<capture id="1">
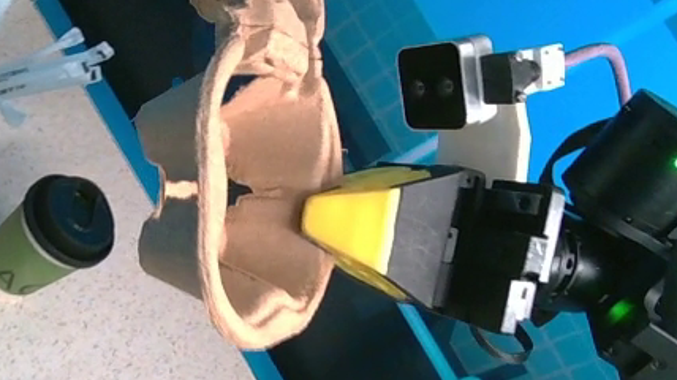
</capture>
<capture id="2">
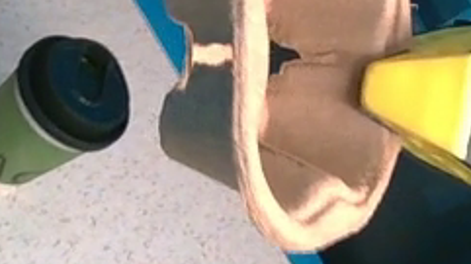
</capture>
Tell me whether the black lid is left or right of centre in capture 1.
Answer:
left
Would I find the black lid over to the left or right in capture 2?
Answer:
left
